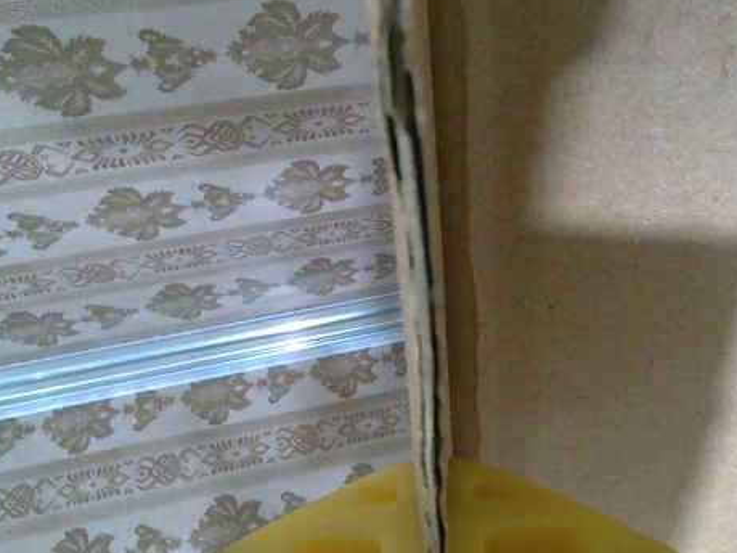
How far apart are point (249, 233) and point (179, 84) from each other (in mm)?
173

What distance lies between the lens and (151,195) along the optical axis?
488 mm

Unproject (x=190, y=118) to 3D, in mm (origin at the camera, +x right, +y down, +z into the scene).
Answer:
(-118, -106, 428)

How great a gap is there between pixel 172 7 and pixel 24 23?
7.7cm

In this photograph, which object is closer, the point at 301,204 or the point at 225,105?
the point at 225,105

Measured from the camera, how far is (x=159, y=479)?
635 millimetres

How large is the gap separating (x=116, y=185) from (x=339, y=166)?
0.537ft

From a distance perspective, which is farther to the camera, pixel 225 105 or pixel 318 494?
pixel 318 494

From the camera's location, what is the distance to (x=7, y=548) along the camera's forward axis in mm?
610

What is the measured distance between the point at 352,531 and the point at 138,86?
1.261 feet

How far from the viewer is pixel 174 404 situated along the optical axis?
671 mm

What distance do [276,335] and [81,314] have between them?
0.186 metres

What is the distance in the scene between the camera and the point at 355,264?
2.068 feet

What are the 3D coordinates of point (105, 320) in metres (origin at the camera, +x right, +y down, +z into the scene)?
(-0.252, 0.042, 0.628)

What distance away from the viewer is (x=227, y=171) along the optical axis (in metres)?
0.480

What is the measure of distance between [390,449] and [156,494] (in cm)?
22.9

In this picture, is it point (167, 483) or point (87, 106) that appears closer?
point (87, 106)

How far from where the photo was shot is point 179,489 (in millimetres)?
629

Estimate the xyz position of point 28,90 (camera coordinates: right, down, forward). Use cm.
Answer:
(-20.2, -11.1, 38.7)

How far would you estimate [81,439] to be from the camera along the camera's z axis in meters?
0.656

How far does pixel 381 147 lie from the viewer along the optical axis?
48.4cm

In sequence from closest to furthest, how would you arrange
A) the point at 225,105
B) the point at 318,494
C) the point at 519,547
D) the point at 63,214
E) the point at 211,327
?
the point at 519,547 < the point at 225,105 < the point at 63,214 < the point at 318,494 < the point at 211,327

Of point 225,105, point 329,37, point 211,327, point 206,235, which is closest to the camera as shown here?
point 329,37
